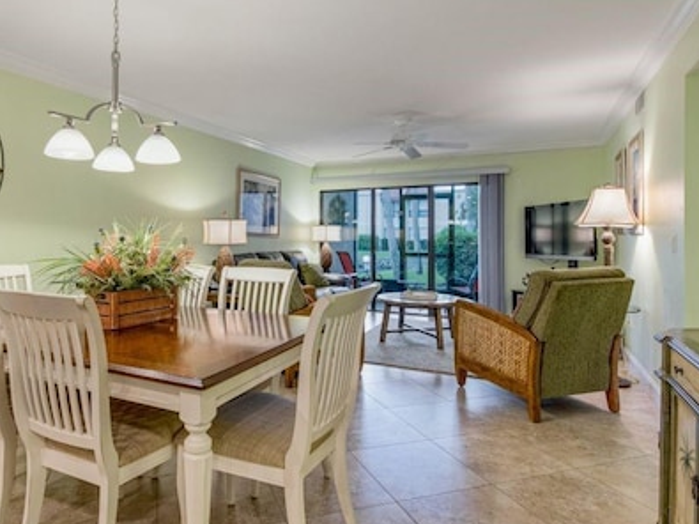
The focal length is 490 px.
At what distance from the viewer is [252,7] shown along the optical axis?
259cm

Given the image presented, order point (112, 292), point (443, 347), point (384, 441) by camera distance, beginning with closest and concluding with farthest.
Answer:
point (112, 292) → point (384, 441) → point (443, 347)

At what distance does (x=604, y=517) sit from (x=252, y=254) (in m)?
4.92

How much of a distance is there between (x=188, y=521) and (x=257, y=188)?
541 centimetres

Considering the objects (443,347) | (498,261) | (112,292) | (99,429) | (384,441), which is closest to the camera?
(99,429)

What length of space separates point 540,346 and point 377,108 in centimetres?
270

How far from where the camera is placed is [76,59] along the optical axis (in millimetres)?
3205

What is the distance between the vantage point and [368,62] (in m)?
3.54

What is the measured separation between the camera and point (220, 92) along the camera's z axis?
417 centimetres

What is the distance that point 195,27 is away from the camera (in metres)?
2.80

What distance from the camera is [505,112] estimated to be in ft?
16.8

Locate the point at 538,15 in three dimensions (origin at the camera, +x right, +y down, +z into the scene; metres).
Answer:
(1.04, -1.40, 2.88)

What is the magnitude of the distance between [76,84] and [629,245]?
5117mm

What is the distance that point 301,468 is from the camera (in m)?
1.60

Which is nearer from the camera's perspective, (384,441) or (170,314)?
(170,314)

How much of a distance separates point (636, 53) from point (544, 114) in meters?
1.66

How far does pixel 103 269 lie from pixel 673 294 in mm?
3260

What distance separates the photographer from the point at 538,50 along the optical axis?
3442 mm

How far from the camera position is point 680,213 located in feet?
10.4

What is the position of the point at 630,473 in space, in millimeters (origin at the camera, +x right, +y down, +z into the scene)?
(1326, 1007, 2662)

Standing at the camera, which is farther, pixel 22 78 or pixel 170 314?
pixel 22 78

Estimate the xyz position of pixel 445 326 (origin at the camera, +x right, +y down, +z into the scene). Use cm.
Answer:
(113, 77, 637)

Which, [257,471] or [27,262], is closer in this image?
[257,471]
